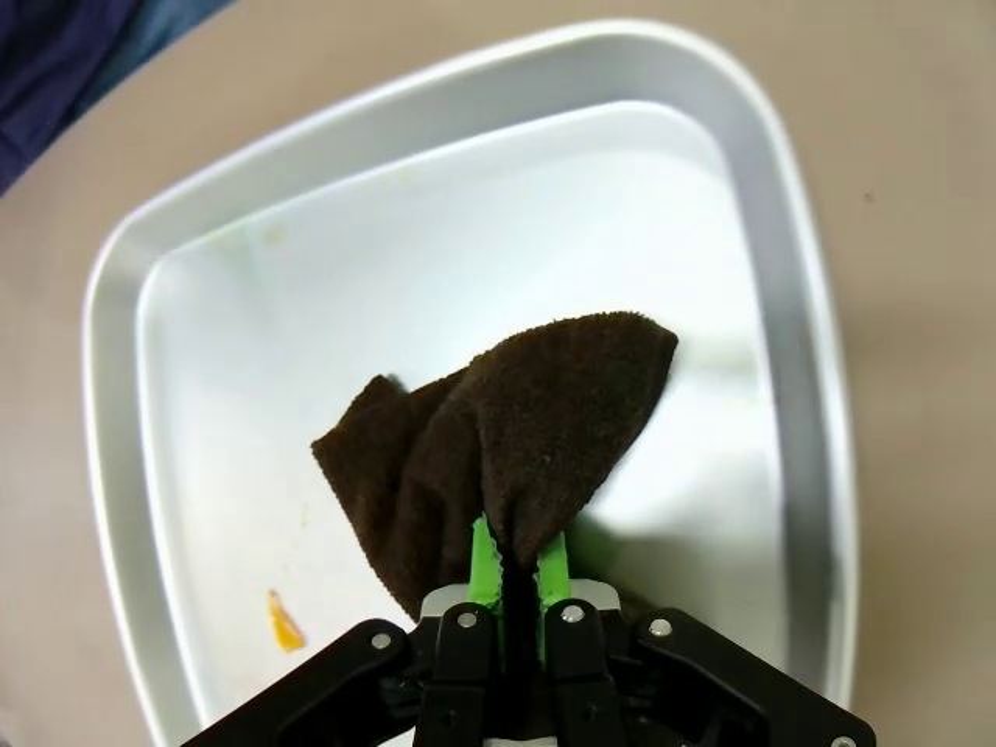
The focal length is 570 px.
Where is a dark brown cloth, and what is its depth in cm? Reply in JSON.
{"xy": [514, 439], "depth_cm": 13.7}
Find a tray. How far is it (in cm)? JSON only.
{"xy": [593, 167], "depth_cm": 16.7}
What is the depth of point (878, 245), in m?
0.137
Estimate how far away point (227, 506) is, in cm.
21.9
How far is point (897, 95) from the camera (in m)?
0.133
